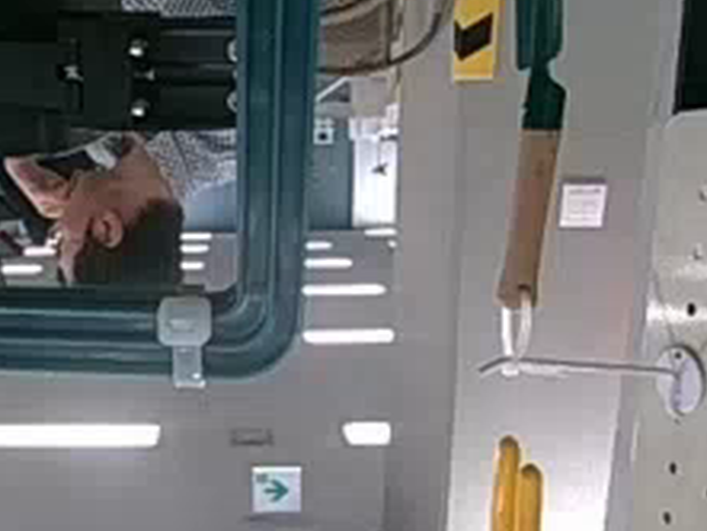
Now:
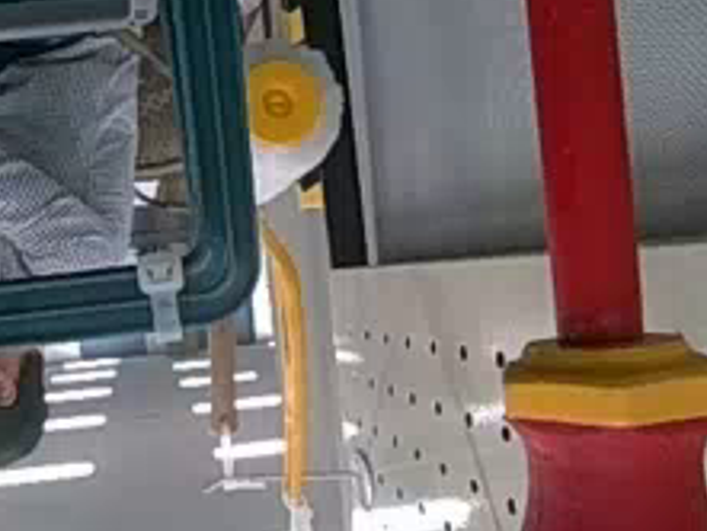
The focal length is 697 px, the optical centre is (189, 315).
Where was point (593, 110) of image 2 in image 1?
moved
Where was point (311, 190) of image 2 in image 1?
[467, 58]
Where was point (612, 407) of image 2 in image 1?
out of view
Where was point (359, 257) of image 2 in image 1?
out of view
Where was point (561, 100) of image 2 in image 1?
moved
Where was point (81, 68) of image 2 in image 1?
out of view
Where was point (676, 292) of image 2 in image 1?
out of view
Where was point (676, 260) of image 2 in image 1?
out of view
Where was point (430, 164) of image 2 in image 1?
out of view
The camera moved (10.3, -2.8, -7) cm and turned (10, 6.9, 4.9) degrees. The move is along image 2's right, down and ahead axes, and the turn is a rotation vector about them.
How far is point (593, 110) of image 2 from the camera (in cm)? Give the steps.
In image 1: it moved, so can't triangulate
Estimated depth ≈ 8.1 cm
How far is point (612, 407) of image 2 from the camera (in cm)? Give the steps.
In image 1: out of view, so can't triangulate
Estimated depth ≈ 7.5 cm
